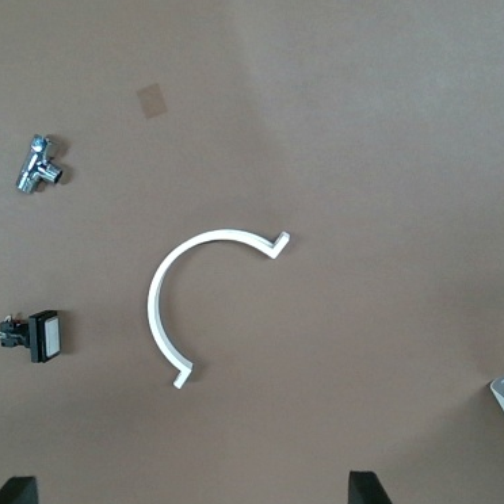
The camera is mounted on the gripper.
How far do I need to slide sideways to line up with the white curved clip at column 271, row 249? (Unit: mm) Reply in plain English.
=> Just about 52 millimeters right.
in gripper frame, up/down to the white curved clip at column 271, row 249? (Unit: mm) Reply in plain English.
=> Estimate: 67 millimeters up.
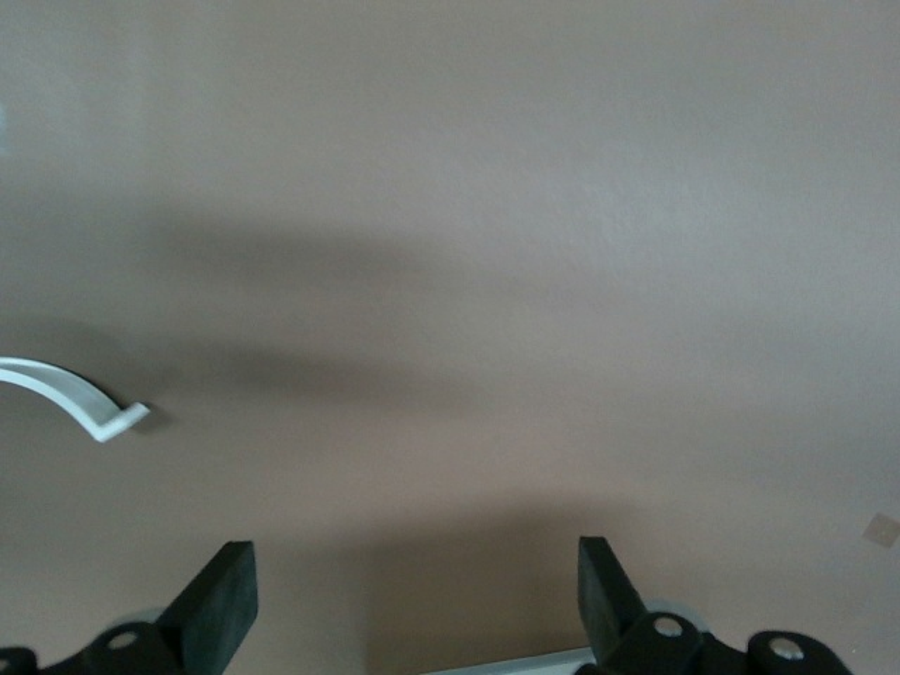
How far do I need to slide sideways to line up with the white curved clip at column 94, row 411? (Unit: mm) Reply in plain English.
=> Just about 223 millimeters left.
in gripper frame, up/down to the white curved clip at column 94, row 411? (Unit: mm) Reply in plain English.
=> Estimate: 2 millimeters up.
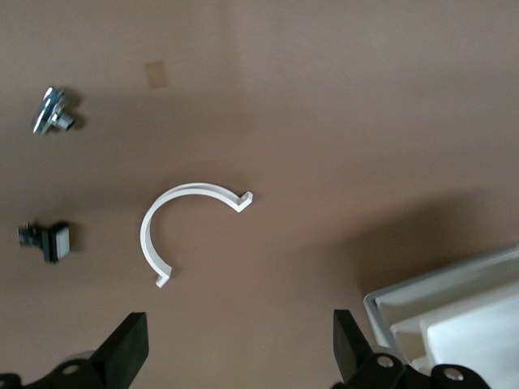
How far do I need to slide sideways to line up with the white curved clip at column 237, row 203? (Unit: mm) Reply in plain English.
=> Just about 24 millimeters left.
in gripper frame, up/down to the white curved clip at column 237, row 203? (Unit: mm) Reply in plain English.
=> Estimate: 32 millimeters up.
